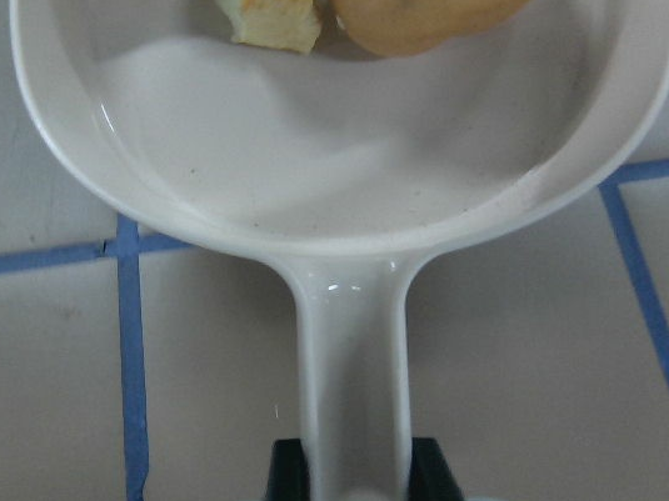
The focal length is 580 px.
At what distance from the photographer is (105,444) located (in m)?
0.254

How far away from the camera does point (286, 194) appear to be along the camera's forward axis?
0.215 meters

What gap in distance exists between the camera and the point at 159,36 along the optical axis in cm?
22.6

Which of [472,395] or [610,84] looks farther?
[472,395]

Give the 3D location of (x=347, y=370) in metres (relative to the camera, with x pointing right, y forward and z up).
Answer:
(0.003, 0.155, -0.032)

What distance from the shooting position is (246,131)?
0.222m

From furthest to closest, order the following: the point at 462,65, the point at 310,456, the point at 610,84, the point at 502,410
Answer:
the point at 502,410 > the point at 462,65 > the point at 610,84 > the point at 310,456

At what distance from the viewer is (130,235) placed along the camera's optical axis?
0.287 metres

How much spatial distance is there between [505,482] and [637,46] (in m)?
0.180

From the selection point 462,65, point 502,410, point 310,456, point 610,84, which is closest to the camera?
point 310,456

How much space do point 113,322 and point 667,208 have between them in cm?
28.0

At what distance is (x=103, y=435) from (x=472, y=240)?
187mm

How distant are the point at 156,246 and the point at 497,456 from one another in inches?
7.38

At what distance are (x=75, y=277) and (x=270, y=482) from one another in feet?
0.608

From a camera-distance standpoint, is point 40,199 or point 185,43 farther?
point 40,199

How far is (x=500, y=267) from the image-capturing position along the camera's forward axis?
29.1 cm

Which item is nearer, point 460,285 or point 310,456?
point 310,456

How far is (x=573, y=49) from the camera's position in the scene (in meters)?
0.221

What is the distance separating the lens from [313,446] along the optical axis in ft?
0.487

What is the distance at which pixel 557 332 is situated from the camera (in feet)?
0.913

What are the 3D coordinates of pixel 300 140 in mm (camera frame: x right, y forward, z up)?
(-13, 222, 42)

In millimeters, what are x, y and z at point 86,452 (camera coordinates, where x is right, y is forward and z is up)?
(-110, 252, -90)

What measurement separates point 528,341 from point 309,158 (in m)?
0.139
